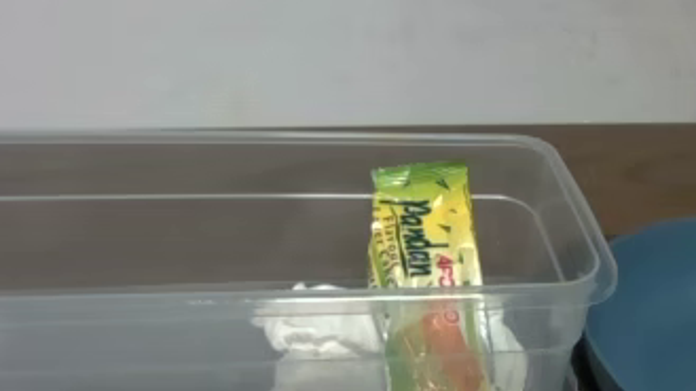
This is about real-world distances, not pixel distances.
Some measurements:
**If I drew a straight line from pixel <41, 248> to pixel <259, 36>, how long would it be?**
~0.272 meters

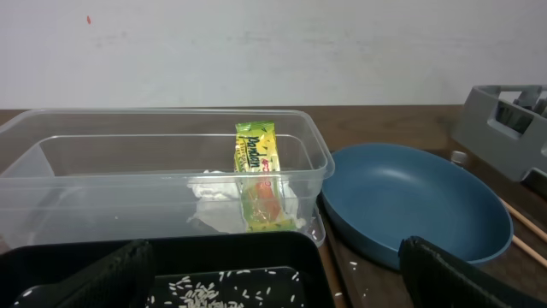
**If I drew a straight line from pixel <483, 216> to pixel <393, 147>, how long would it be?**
~0.134 meters

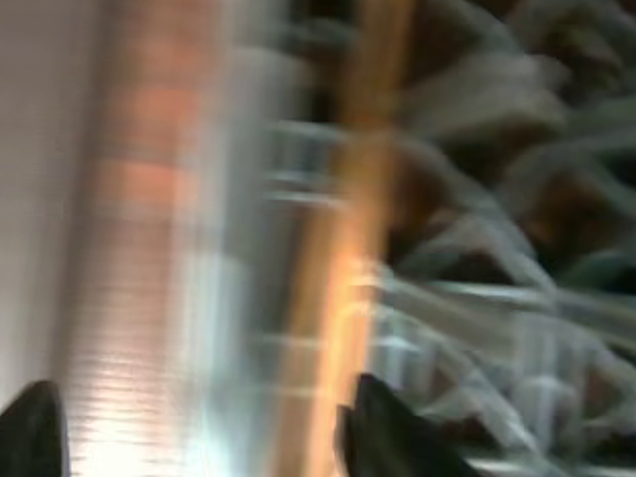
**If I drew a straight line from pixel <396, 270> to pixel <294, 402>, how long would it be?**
~0.053 meters

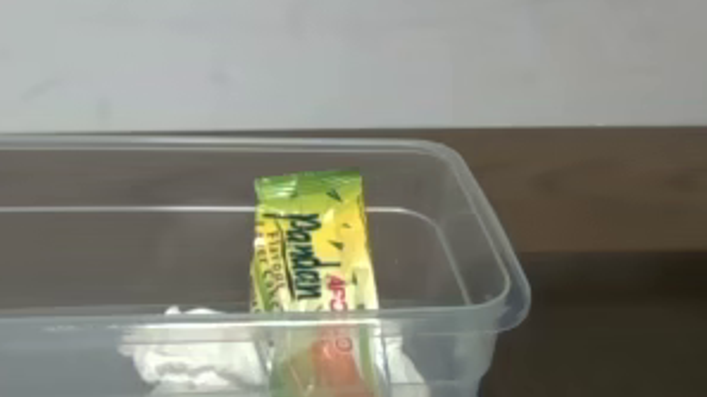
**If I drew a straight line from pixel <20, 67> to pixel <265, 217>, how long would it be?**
~0.332 meters

